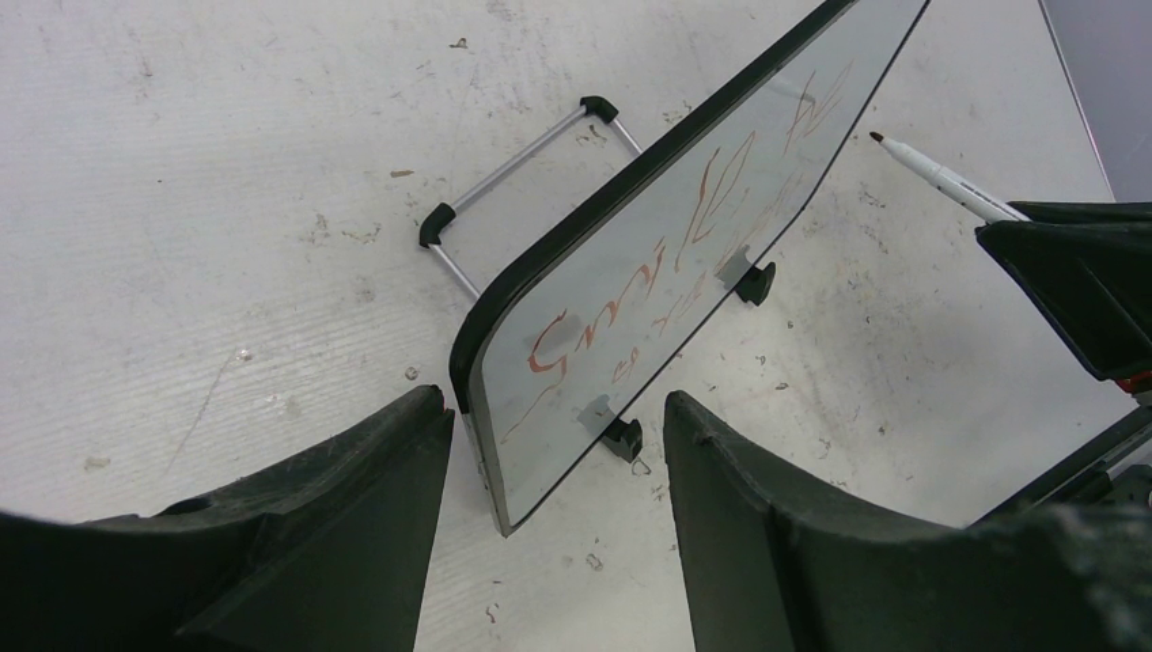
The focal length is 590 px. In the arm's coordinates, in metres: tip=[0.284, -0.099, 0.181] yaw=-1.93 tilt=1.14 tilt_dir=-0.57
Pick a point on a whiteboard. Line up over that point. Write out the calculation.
Whiteboard: pixel (586, 315)
Where the gripper would land: (529, 405)
Gap right in the picture ≈ 0.011 m
Gap up in the picture ≈ 0.023 m
Picture right, in the arm's axes = (cos(yaw), sin(yaw)) = (cos(-1.93), sin(-1.93)) = (-0.352, -0.936)
Picture up, in the arm's axes = (-sin(yaw), cos(yaw)) = (0.936, -0.352)
Move = gap right × picture right + gap up × picture up = 0.011 × (-0.352, -0.936) + 0.023 × (0.936, -0.352) = (0.018, -0.018) m
Goal = tip + move = (0.284, -0.099) + (0.018, -0.018) = (0.302, -0.117) m
Distance to move = √(0.018² + (-0.018)²) = 0.025 m
Lined up before moving (within 0.02 m)? 0.025 ≥ 0.02, so no
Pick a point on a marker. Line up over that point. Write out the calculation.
Marker: pixel (993, 211)
Where the gripper would land: (529, 405)
Gap right in the picture ≈ 0.221 m
Gap up in the picture ≈ 0.097 m
Picture right, in the arm's axes = (cos(yaw), sin(yaw)) = (cos(-1.93), sin(-1.93)) = (-0.352, -0.936)
Picture up, in the arm's axes = (-sin(yaw), cos(yaw)) = (0.936, -0.352)
Move = gap right × picture right + gap up × picture up = 0.221 × (-0.352, -0.936) + 0.097 × (0.936, -0.352) = (0.013, -0.241) m
Goal = tip + move = (0.284, -0.099) + (0.013, -0.241) = (0.297, -0.340) m
Distance to move = √(0.013² + (-0.241)²) = 0.241 m
Lined up before moving (within 0.02 m)? 0.241 ≥ 0.02, so no
